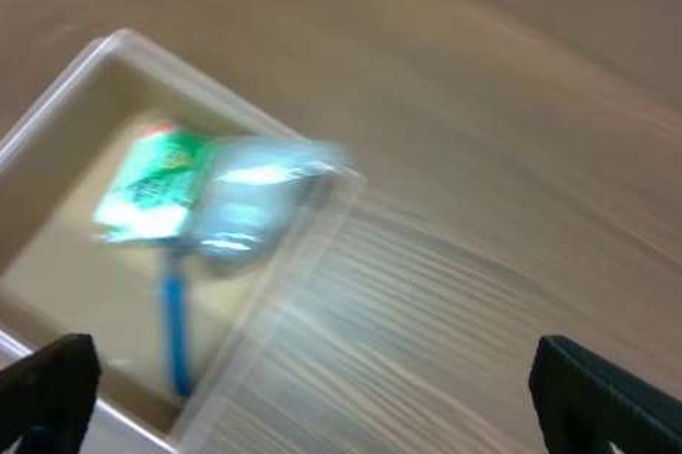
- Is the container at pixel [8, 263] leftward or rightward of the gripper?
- Left!
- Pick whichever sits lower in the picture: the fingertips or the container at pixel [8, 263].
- The fingertips
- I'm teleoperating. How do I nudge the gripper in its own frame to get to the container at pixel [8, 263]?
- Left by 227 mm, down by 127 mm, forward by 226 mm
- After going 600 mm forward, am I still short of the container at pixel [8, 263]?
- no
